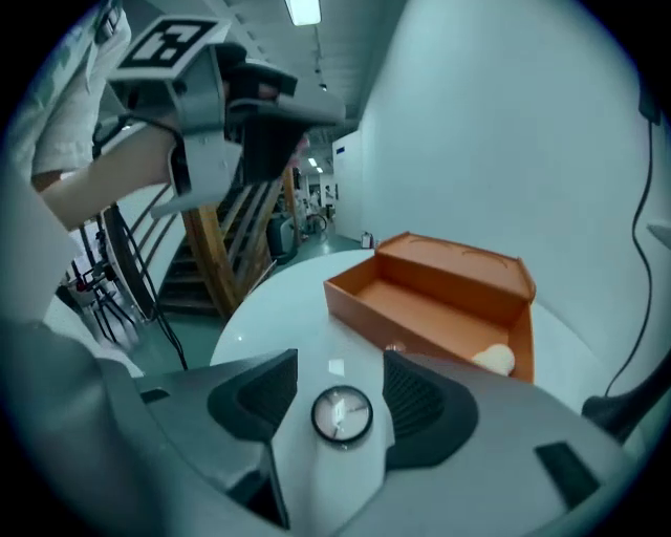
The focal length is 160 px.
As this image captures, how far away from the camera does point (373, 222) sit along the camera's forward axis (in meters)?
1.851

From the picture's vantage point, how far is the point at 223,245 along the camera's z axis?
93.7 centimetres

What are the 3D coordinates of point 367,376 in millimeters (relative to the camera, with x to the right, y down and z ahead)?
(31, 107, 145)

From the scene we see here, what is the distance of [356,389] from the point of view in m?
0.118

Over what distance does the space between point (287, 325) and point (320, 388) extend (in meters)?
0.105

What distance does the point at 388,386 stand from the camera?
0.081m

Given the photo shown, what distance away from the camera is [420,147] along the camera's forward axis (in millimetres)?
606

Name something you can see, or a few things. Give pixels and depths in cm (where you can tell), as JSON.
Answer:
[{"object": "compact", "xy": [343, 412], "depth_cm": 10.0}, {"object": "sponge", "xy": [495, 359]}, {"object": "box", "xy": [441, 294], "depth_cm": 21.7}]

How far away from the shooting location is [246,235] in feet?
5.436

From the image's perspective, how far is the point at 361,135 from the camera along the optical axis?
1.971 metres

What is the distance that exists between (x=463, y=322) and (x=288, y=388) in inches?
8.97

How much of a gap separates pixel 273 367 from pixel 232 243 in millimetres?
1501

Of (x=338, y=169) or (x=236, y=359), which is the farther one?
(x=338, y=169)

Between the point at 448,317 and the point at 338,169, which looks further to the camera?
the point at 338,169

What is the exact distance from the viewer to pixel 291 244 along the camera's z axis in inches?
97.46

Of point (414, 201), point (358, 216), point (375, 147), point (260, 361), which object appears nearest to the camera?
point (260, 361)

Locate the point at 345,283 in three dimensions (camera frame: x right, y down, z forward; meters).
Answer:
(0.011, 0.018, 0.235)

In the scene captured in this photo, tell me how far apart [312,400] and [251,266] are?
1.753 metres
